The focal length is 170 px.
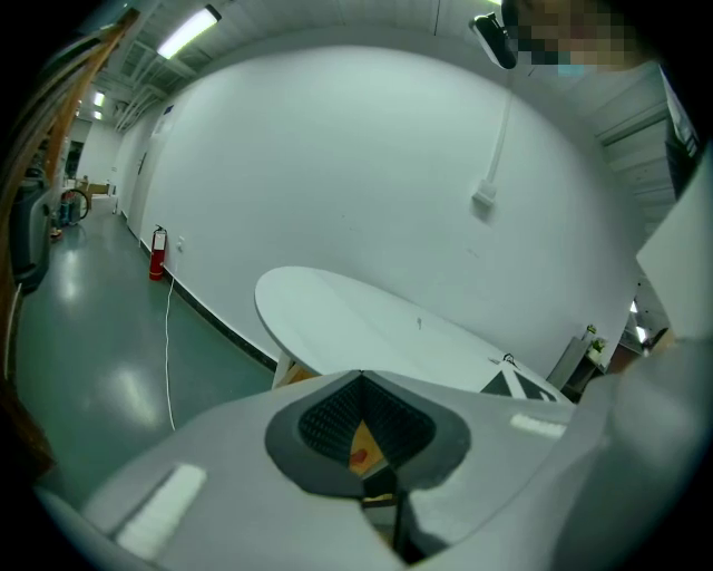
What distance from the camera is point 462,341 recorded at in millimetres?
477

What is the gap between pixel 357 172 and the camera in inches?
25.60

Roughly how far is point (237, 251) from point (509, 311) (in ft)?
4.75

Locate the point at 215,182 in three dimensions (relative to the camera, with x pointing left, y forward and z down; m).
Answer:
(0.911, 0.775, -0.680)

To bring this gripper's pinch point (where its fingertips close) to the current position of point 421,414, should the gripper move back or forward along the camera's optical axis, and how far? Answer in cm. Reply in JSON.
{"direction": "back", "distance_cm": 5.3}

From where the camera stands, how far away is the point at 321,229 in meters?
0.72

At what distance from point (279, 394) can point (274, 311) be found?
172 mm

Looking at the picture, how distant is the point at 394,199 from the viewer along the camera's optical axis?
25.44 inches

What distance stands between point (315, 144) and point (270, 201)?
1.184ft

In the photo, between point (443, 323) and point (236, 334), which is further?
point (236, 334)

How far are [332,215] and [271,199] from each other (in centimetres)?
35.2

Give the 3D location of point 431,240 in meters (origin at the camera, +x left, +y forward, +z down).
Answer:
(-0.307, 0.651, -0.200)

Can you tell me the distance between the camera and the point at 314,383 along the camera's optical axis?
88 millimetres

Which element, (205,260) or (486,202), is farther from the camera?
(205,260)

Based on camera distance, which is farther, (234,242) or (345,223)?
(234,242)

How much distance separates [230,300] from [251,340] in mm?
281

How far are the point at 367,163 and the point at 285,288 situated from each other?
66.0 cm

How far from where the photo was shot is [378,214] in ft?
2.20

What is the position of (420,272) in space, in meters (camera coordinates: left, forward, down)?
(-0.265, 0.682, -0.066)

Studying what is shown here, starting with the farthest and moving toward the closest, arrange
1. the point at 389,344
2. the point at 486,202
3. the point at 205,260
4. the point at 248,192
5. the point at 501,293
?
the point at 205,260, the point at 248,192, the point at 501,293, the point at 486,202, the point at 389,344

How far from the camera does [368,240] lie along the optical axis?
2.284 ft

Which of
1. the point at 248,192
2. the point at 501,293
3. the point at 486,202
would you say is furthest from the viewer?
the point at 248,192

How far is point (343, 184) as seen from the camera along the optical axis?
26.35 inches

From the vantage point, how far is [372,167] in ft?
2.08

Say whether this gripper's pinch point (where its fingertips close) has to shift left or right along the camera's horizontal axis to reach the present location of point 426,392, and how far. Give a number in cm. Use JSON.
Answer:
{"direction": "right", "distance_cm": 2.7}

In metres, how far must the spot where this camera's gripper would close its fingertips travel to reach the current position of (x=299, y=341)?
0.11

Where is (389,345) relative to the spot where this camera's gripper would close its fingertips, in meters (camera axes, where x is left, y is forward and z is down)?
(-0.046, 0.165, 0.044)
